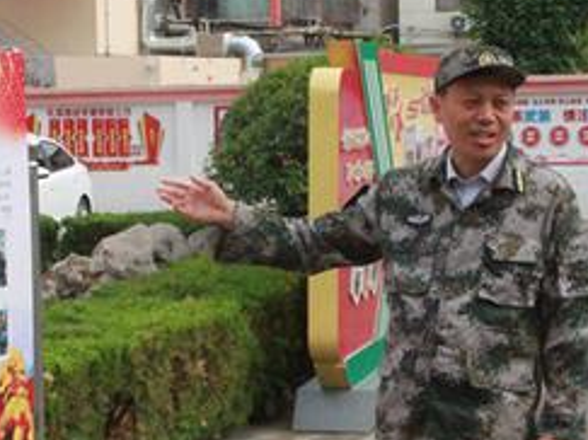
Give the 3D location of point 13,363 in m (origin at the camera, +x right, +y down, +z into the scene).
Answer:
(-0.78, 0.40, 4.19)

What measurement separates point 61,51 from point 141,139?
51.0 feet

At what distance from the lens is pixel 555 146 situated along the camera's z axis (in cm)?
1938

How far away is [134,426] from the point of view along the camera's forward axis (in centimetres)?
629

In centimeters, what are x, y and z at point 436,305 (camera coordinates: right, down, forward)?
(32, 19, 338)

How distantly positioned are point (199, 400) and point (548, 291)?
3.71 metres

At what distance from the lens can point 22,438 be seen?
4.28 meters

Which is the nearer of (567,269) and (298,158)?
(567,269)

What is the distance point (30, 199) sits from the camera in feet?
14.0

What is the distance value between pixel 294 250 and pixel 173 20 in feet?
114

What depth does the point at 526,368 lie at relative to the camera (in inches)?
133

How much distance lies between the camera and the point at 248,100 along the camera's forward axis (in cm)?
905

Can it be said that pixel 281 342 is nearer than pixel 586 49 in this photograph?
Yes

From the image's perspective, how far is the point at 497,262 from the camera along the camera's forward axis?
11.0ft

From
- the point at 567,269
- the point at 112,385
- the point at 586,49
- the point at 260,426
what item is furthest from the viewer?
the point at 586,49

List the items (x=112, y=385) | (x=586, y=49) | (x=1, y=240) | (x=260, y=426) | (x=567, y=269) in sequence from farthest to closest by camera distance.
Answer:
(x=586, y=49), (x=260, y=426), (x=112, y=385), (x=1, y=240), (x=567, y=269)

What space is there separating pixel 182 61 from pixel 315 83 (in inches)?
1090

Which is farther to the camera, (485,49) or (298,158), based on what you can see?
(298,158)

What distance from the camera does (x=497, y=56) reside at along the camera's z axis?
11.2 ft

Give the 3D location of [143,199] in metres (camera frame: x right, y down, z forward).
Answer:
(-2.07, -0.28, 20.94)

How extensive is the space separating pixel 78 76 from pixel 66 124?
13060mm

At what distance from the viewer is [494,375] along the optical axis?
10.9 feet

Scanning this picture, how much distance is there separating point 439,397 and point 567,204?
1.75 ft
